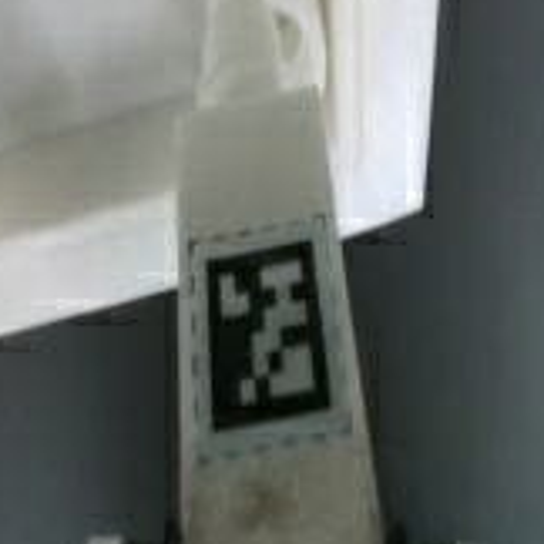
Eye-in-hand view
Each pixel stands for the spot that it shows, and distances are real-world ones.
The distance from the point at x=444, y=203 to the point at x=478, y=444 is 13.9 centimeters.
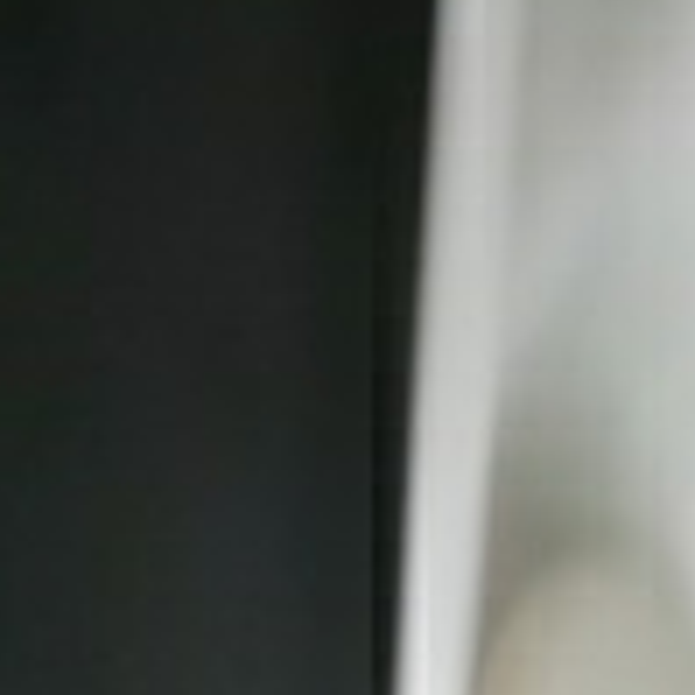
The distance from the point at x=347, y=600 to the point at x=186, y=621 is 2.1 centimeters.
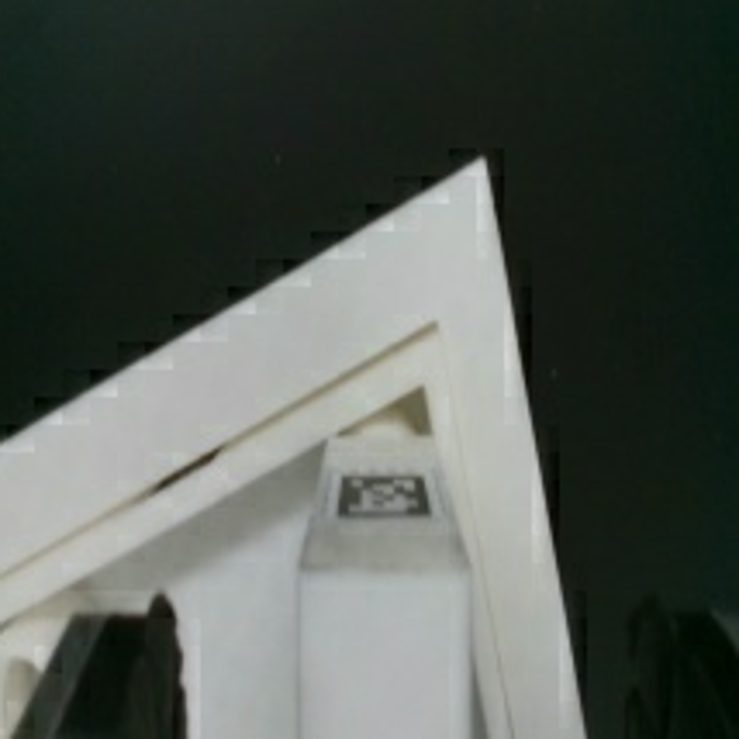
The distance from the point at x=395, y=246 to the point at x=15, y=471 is 11.8 centimeters.
